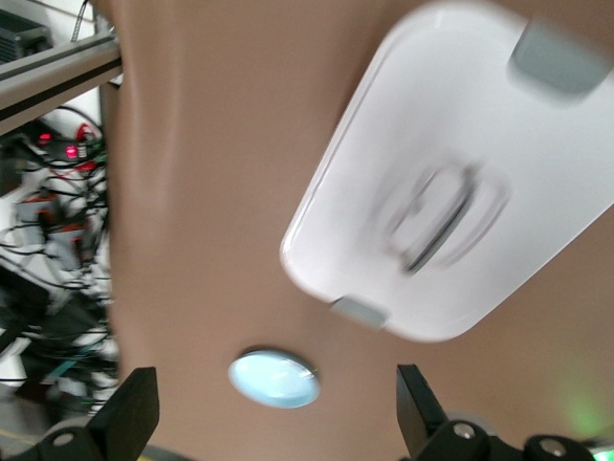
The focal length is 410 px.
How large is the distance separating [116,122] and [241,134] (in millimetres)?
189

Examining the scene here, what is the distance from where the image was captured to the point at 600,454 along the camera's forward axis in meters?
0.79

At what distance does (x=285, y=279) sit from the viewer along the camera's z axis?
692mm

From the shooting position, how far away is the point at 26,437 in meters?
1.09

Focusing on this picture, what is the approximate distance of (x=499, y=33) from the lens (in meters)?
0.28

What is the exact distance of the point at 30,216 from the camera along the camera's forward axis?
699 millimetres

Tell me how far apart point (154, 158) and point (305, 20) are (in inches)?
11.72

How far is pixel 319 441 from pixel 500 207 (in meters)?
0.85

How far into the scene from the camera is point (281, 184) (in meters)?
0.58

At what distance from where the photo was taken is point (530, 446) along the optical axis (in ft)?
0.32

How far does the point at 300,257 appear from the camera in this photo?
44.5 centimetres

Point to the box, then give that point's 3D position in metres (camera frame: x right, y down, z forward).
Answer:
[460, 173], at (0.134, -0.050, 0.353)

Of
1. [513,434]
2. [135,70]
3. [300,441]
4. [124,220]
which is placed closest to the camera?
[135,70]

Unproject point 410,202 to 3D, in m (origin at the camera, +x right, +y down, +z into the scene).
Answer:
(0.097, -0.026, 0.381)

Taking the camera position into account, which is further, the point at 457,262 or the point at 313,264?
the point at 313,264

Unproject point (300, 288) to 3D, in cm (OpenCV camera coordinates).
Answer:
(-1.2, 10.0, 69.9)

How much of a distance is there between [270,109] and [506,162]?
0.966 feet

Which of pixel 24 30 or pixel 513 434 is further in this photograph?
pixel 513 434
